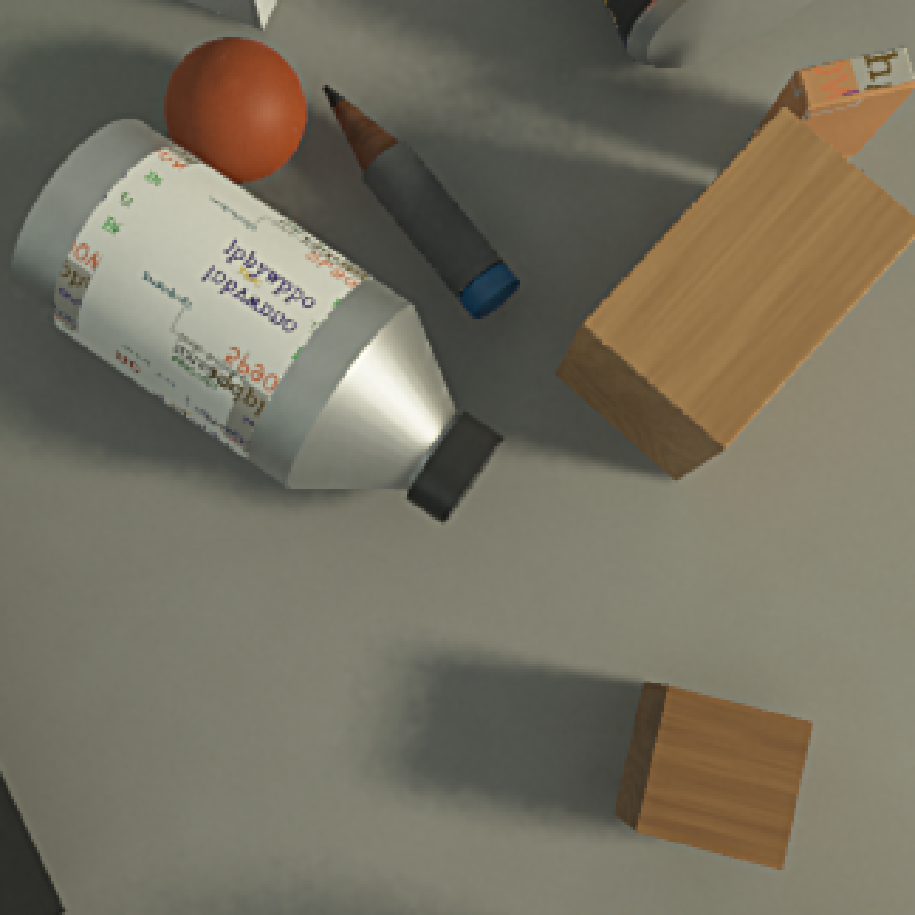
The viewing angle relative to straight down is 8 deg.
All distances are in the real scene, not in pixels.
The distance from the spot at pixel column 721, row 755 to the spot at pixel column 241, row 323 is 17.1 cm.
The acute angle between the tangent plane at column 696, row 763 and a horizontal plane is 0 deg.
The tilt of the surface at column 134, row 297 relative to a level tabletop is 28 deg.
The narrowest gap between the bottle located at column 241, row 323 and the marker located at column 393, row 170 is 2.0 cm.
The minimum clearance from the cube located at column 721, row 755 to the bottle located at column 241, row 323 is 7.4 cm.
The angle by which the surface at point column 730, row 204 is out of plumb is 90 deg.
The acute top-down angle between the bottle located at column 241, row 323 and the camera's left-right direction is 35 deg.
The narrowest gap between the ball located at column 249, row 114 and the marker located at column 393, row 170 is 0.9 cm.
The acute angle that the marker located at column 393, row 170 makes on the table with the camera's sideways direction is 52 deg.
